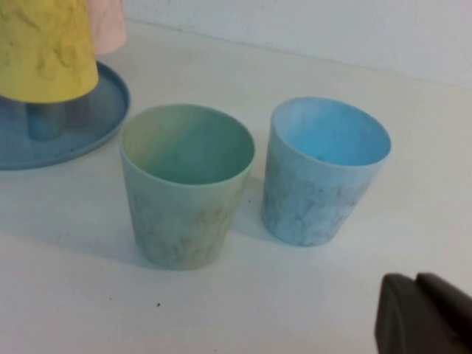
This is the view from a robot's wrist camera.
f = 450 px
> What's the blue cup at <324, 169>'s width? A rough figure will do.
69 mm
> Measure the blue cup at <324, 169> for me, longest side. A rough figure will do.
105 mm
> Estimate, in the real 3D scene, the distance from the blue cup at <324, 169> to the yellow cup at <46, 46>. A rough figure will do.
192 mm
